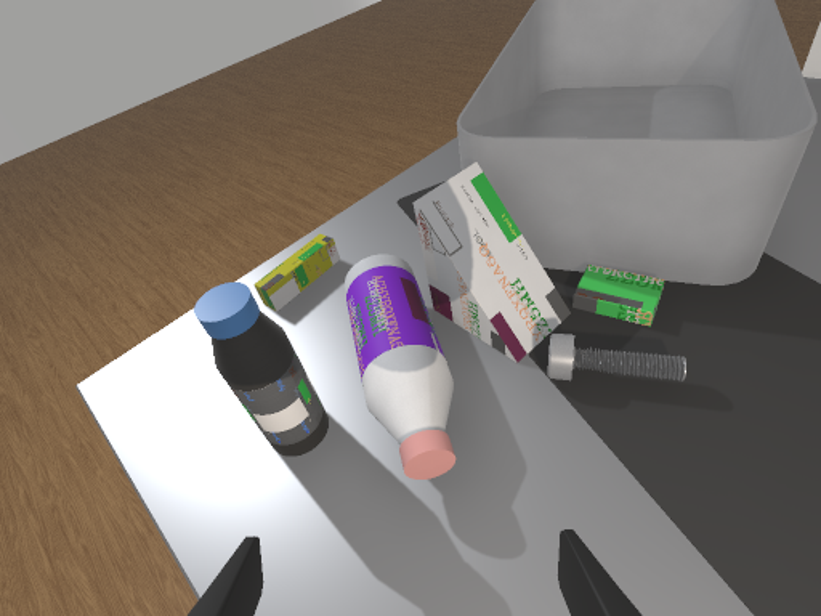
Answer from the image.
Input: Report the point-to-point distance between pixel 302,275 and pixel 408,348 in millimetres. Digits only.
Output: 179
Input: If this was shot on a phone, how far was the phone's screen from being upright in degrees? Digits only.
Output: 43
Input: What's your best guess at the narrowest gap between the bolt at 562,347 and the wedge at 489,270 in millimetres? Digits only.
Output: 16
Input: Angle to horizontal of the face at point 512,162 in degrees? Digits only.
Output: 90
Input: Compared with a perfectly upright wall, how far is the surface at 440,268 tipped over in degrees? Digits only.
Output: 0
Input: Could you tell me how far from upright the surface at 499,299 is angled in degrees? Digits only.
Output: 40
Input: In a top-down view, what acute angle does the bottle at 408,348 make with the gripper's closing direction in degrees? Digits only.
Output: 78
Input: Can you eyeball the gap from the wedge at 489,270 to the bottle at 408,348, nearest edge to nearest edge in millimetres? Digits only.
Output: 8
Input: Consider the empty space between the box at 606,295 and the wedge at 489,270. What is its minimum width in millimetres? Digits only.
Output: 5
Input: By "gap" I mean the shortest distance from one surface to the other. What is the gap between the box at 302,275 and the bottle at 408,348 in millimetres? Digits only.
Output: 68
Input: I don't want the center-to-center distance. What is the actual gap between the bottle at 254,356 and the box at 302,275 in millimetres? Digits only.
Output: 108
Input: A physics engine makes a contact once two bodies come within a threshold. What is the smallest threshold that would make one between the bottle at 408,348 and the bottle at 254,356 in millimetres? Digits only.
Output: 31
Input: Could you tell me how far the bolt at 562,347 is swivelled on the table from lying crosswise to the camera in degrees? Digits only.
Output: 16
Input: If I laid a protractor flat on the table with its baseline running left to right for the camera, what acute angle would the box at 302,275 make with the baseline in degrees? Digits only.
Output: 51
